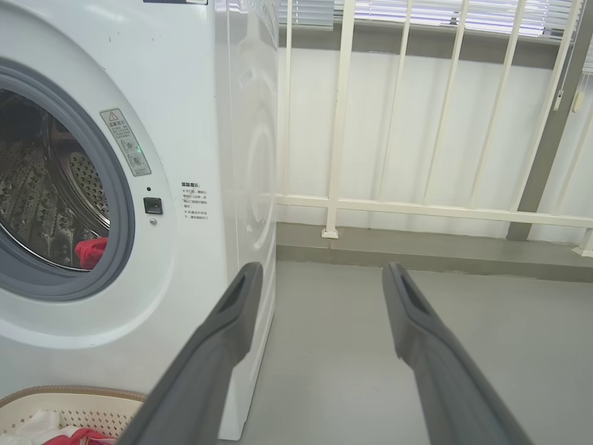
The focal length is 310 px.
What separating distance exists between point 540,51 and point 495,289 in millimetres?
856

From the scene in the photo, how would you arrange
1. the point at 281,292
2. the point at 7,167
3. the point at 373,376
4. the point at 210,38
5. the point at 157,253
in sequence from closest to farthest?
the point at 210,38 → the point at 157,253 → the point at 7,167 → the point at 373,376 → the point at 281,292

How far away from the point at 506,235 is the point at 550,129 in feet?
1.50

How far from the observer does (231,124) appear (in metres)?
0.36

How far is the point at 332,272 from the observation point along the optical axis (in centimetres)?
104.6

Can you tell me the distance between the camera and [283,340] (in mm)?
771

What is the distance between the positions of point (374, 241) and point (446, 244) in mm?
297

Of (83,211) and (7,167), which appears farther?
(83,211)

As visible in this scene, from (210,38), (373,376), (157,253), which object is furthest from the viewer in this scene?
(373,376)

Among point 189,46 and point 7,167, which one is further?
point 7,167

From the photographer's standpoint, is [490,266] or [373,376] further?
[490,266]

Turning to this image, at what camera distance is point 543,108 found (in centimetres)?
102.9

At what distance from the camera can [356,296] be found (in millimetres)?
933

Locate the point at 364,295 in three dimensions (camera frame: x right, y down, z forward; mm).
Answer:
(206, 227, 938)

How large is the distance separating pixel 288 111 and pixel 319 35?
0.26 metres

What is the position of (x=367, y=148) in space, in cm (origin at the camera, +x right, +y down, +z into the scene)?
(26.2, -28.4, 113.3)

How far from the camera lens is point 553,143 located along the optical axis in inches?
43.00

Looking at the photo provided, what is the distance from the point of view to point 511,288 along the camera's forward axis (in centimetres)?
101.8

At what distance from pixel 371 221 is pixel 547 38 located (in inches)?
35.53

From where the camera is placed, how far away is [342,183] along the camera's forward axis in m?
1.19

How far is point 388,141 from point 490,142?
0.38 metres

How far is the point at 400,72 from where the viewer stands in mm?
1012

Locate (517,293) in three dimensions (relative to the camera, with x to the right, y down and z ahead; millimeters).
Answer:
(752, 241, 991)
